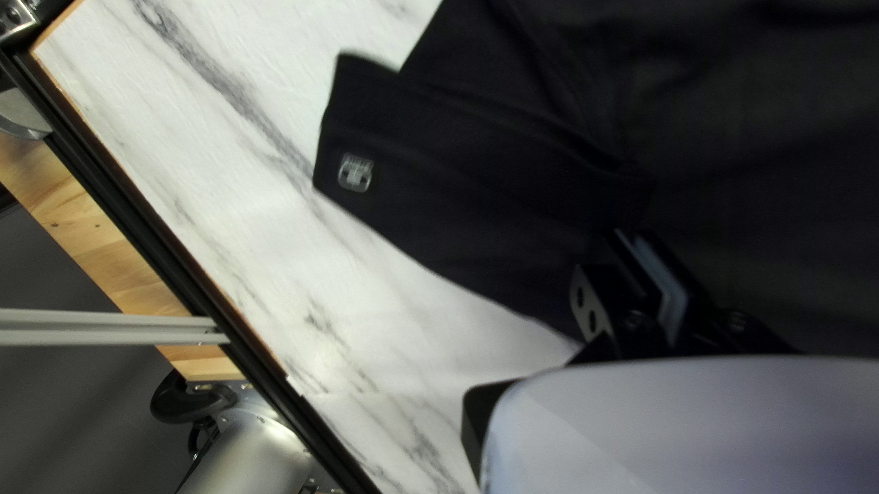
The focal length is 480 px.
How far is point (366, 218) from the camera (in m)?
0.262
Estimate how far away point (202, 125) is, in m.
0.272
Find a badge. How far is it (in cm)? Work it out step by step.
Pixel: (355, 173)
Edges: (339, 168), (371, 177)
Size in the image = √((371 - 339)² + (177 - 168)²) = 33 px
Real size ≈ 1.8 cm
Distance from the camera = focal length × real size / size in the image = 480 × 1.8 / 33 = 26.2 cm
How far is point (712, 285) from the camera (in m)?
0.214
